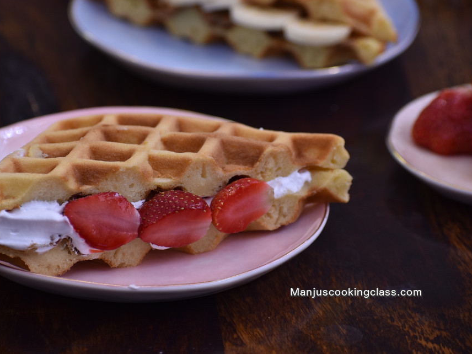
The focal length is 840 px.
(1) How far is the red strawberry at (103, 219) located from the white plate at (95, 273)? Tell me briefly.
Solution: It comes to 0.9in.
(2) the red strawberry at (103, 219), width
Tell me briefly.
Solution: My estimate is 1.0in.
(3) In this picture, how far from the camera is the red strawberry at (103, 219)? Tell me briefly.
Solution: Its depth is about 13.7in.
